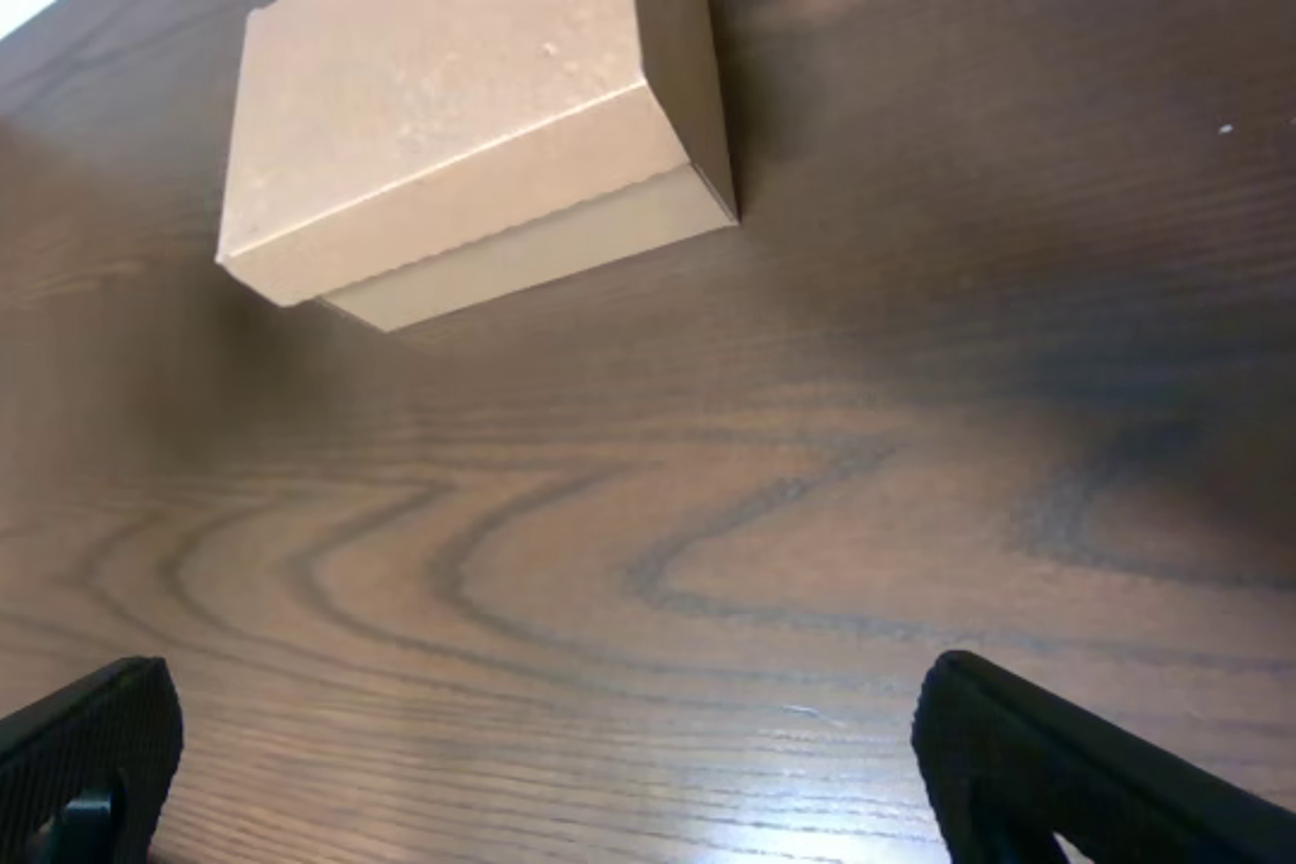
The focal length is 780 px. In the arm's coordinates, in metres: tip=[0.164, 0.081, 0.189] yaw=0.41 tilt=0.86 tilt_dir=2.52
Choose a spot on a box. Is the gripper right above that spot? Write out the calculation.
Box: at (478, 145)
Spot straight below the gripper: (856, 674)
Error right in the picture ≈ -0.083 m
Error up in the picture ≈ 0.170 m
Picture right, in the arm's axes = (cos(yaw), sin(yaw)) = (cos(0.41), sin(0.41)) = (0.917, 0.399)
Picture up, in the arm's axes = (-sin(yaw), cos(yaw)) = (-0.399, 0.917)
Move = error right × picture right + error up × picture up = -0.083 × (0.917, 0.399) + 0.170 × (-0.399, 0.917) = (-0.144, 0.123) m
Goal = tip + move = (0.164, 0.081) + (-0.144, 0.123) = (0.020, 0.204) m
Length of the move = √((-0.144)² + 0.123²) = 0.189 m
Lined up (within 0.02 m)? 0.189 ≥ 0.02, so no
